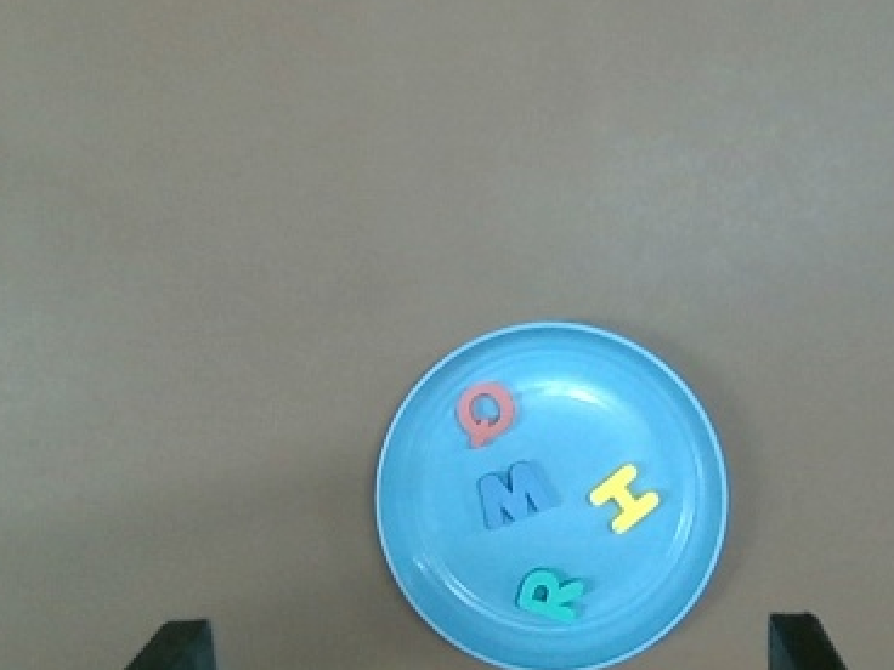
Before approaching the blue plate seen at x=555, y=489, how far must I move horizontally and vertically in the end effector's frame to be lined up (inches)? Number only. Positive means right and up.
(0.5, -3.9)
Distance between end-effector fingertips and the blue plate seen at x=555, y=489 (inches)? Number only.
15.1
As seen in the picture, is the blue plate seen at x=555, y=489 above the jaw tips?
yes
